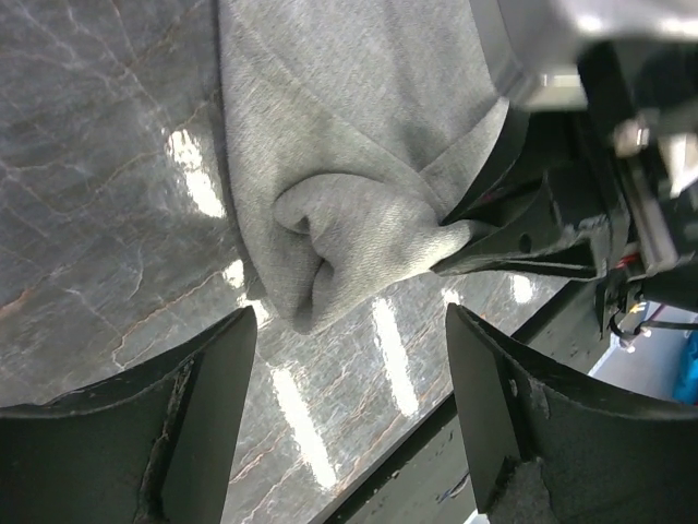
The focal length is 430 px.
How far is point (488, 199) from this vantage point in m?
0.187

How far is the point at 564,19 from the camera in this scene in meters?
0.067

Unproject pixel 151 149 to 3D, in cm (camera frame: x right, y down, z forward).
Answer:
(-6.9, -3.9, 14.4)

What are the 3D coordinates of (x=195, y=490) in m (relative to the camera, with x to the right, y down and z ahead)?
(-0.035, 0.050, 0.093)

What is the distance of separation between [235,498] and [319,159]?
0.535ft

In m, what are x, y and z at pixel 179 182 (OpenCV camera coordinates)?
(-0.063, -0.029, 0.153)

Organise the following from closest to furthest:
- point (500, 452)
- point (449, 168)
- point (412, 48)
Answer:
point (500, 452)
point (412, 48)
point (449, 168)

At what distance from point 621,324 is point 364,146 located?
0.408 m

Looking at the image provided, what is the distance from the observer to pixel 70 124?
12.9 cm

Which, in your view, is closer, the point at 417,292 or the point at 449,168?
the point at 449,168

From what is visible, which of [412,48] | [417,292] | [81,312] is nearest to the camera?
[81,312]

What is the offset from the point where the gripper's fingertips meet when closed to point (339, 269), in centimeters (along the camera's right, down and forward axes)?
(-0.4, -1.7, 1.6)

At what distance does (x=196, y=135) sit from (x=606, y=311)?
0.431 meters

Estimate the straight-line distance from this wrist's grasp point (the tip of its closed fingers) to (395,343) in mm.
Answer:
107

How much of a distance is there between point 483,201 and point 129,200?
0.464 feet

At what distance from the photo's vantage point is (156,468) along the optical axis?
0.076 m

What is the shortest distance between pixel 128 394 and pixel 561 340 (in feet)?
1.300

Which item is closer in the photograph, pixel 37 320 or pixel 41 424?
pixel 41 424

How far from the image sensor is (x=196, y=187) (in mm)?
157

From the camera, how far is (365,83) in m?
0.191

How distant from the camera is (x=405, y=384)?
10.40 inches

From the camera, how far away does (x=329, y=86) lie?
0.587 ft

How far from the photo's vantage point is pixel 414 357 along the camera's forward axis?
0.867 feet

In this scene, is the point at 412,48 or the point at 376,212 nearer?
the point at 376,212

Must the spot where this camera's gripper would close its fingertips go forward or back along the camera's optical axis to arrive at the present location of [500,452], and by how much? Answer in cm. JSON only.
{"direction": "back", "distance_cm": 5.4}

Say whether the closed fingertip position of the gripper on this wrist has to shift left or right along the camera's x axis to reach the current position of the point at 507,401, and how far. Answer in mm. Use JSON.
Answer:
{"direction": "right", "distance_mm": 34}

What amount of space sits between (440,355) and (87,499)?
0.791 ft
